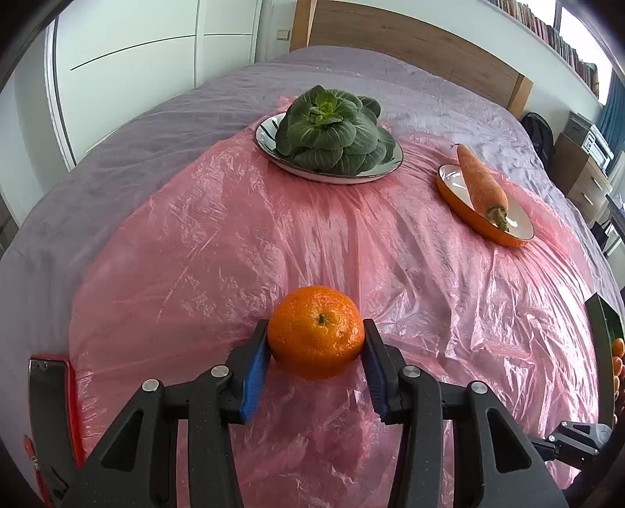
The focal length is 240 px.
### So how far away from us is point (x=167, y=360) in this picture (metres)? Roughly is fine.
Maybe 0.11 metres.

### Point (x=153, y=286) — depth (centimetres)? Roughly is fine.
12 centimetres, roughly.

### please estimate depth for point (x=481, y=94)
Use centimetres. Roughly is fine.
Close to 91 centimetres.

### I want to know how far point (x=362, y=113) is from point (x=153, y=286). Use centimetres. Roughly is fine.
That's roughly 26 centimetres.

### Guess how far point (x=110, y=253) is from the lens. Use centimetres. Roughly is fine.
It's 11 centimetres away.

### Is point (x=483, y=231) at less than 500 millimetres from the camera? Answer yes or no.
Yes

